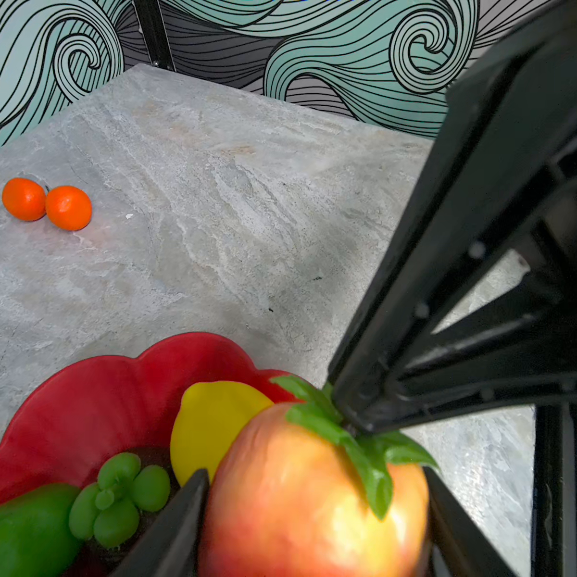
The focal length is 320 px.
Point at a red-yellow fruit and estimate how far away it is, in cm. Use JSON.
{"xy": [290, 520], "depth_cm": 6.6}
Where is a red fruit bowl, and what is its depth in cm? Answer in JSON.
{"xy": [104, 407], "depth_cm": 23.5}
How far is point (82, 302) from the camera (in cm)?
31.7
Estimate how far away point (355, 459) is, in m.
0.07
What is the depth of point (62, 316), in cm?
30.7
